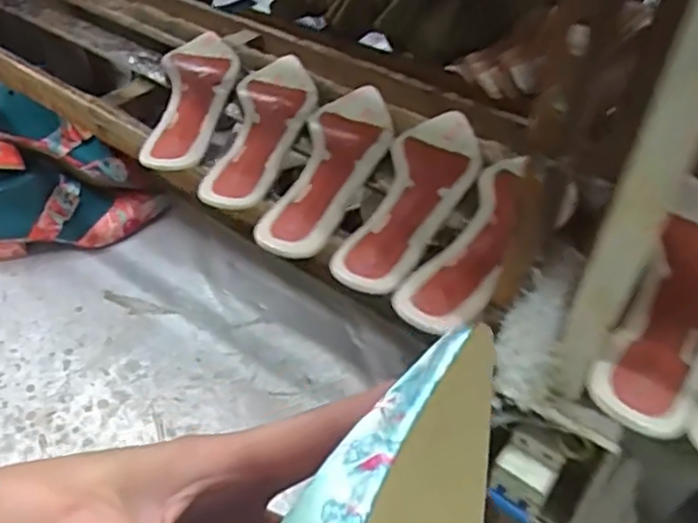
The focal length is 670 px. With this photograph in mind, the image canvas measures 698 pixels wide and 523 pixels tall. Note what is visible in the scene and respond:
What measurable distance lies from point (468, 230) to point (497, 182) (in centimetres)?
5.8

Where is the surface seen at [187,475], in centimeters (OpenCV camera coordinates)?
(-5.1, 6.7, 21.0)

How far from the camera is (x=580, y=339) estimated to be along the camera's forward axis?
16.95 inches

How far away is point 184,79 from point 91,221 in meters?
0.359

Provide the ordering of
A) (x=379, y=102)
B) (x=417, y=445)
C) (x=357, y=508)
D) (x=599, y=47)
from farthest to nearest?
1. (x=379, y=102)
2. (x=599, y=47)
3. (x=417, y=445)
4. (x=357, y=508)

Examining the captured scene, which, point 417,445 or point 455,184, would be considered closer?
point 417,445

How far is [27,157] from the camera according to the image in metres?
0.896

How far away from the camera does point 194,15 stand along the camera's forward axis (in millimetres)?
899

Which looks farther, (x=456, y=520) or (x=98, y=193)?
(x=98, y=193)

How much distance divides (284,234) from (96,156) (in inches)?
20.63

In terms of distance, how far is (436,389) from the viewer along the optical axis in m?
0.210

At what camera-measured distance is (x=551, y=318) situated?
0.460 metres

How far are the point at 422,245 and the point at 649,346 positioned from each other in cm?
19.0

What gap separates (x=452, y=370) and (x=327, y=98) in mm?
528

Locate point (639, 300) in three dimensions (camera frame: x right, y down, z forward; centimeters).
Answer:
(19.3, 2.6, 45.6)

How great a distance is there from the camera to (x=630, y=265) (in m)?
0.393

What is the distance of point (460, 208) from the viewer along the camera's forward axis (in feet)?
1.905

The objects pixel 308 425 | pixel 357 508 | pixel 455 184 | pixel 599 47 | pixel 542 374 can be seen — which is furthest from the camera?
pixel 455 184

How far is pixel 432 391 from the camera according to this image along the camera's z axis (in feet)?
0.683

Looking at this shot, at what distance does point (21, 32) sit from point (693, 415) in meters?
0.781

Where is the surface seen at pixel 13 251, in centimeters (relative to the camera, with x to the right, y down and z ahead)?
(-47.6, -1.4, 94.4)

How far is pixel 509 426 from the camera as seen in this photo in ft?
1.540

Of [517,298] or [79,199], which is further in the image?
[79,199]
